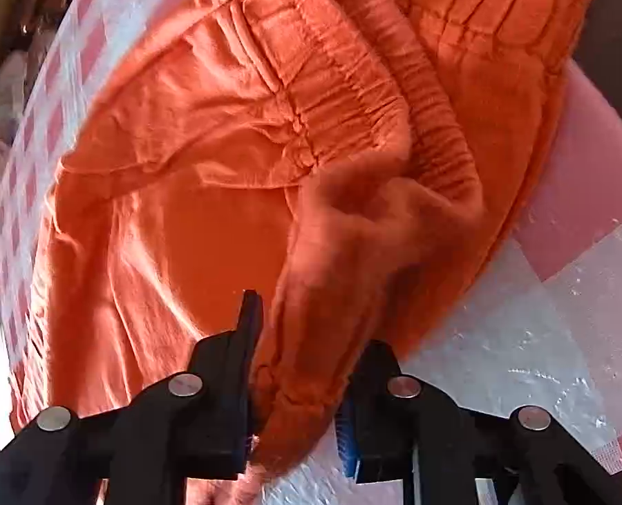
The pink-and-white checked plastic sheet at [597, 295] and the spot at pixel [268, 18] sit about 14.3 cm from each other.
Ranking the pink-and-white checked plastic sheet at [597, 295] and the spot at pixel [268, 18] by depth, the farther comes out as the spot at pixel [268, 18].
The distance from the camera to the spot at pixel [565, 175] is 10.4 cm.
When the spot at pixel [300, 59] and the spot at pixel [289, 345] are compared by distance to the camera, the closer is the spot at pixel [289, 345].
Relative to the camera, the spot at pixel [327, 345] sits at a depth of 9.1 cm.
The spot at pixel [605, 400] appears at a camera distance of 9.6 cm.
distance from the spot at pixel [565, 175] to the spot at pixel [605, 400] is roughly 6.6 cm
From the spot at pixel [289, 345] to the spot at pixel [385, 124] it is 7.0 cm.
